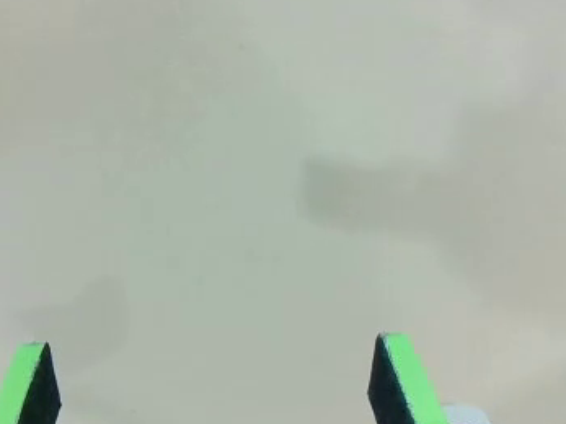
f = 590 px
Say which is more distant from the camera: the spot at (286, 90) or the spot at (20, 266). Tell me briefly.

The spot at (20, 266), I'd say.

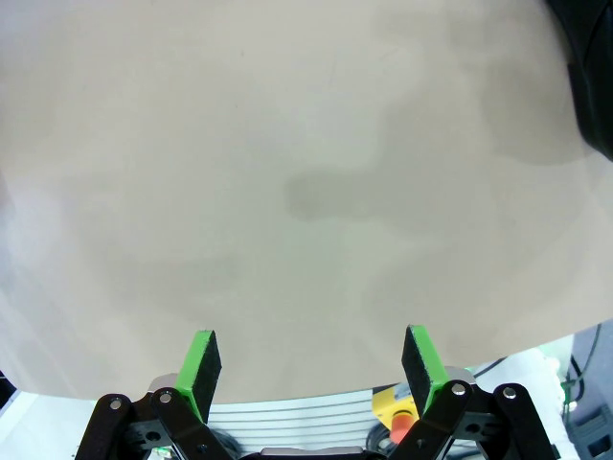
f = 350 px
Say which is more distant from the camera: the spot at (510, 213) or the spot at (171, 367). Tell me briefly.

The spot at (171, 367), I'd say.

